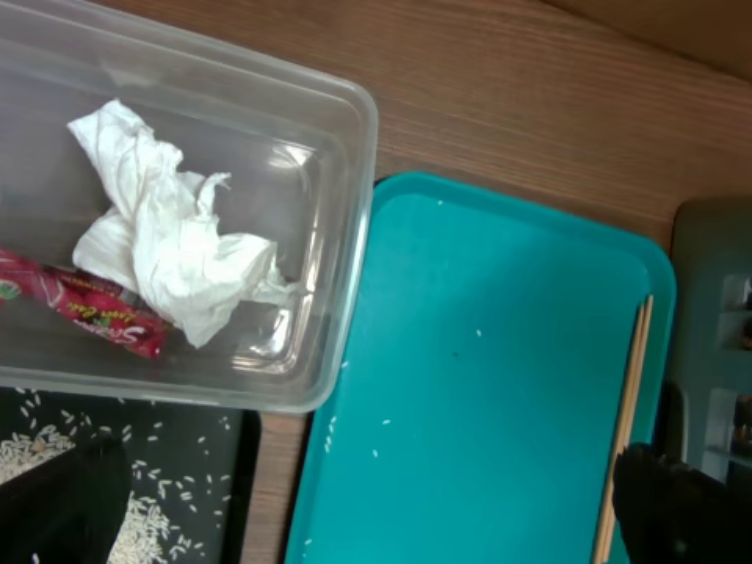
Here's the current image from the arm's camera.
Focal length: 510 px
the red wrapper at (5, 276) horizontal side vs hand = left
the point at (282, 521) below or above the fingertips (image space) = below
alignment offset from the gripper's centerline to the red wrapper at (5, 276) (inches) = 9 left, then 2 down
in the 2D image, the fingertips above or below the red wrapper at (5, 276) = below
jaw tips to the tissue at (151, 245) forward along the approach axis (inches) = 8
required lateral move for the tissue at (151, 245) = left
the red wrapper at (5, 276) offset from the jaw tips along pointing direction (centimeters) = 20
